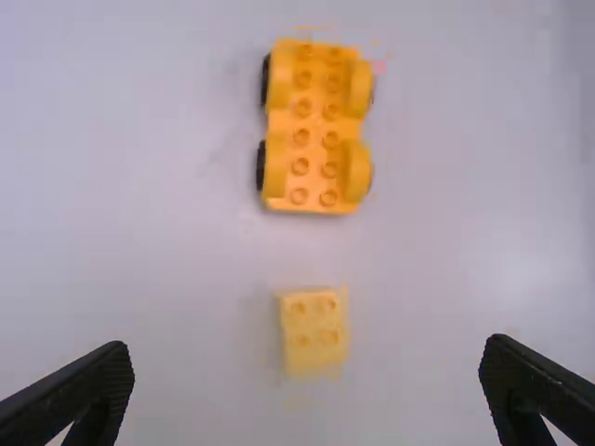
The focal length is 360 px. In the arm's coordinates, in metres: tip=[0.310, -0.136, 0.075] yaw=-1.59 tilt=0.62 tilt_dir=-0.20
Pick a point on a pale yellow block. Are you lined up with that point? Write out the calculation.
Pale yellow block: at (313, 331)
Going straight down, the gripper lands at: (283, 320)
Error right in the picture ≈ 0.015 m
Error up in the picture ≈ -0.006 m
Picture right, in the arm's axes = (cos(yaw), sin(yaw)) = (cos(-1.59), sin(-1.59)) = (-0.019, -1.000)
Picture up, in the arm's axes = (-sin(yaw), cos(yaw)) = (1.000, -0.019)
Move = error right * picture right + error up * picture up = 0.015 * (-0.019, -1.000) + (-0.006) * (1.000, -0.019) = (-0.006, -0.015) m
Goal = tip + move = (0.310, -0.136) + (-0.006, -0.015) = (0.304, -0.151) m
Distance to move = sqrt((-0.006)^2 + (-0.015)^2) = 0.016 m
Lined up (within 0.02 m)? 0.016 < 0.02, so yes
